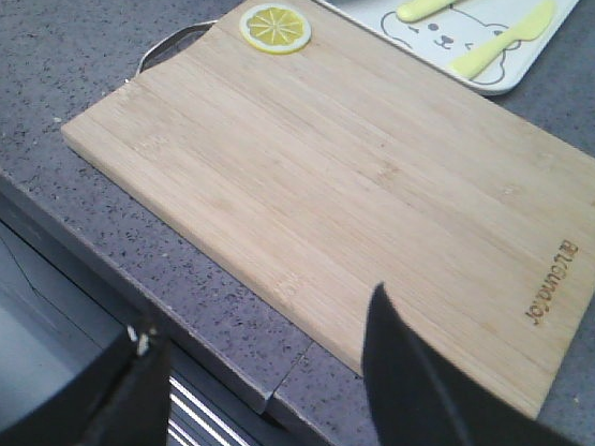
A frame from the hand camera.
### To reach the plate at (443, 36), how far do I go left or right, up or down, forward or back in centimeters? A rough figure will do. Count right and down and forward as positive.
[16, -5, 39]

